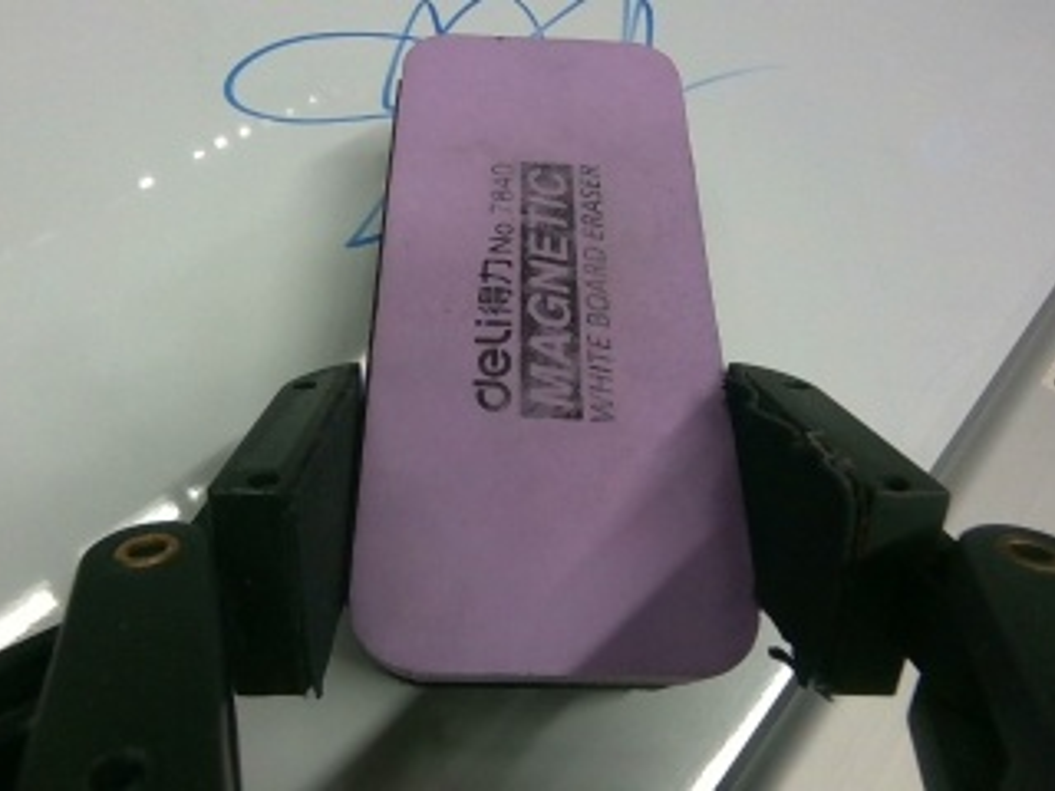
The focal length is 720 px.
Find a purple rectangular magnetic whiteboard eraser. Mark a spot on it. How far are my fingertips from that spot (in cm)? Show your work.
Where the fingertips would meet: pixel (535, 443), depth ≈ 11.4 cm
Purple rectangular magnetic whiteboard eraser: pixel (555, 561), depth ≈ 8.4 cm
Ahead = object depth - fingertip depth = 8.4 - 11.4 = -3.0 cm
Right of the fingertips ≈ 0.0 cm
Down from the fingertips ≈ 1.2 cm
Straight-line distance = sqrt(ahead^2 + right^2 + down^2) = sqrt((-3.0)^2 + 0.0^2 + 1.2^2) = 3.2 cm
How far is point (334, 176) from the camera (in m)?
0.150
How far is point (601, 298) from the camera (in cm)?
9.9
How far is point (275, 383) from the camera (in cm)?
12.7
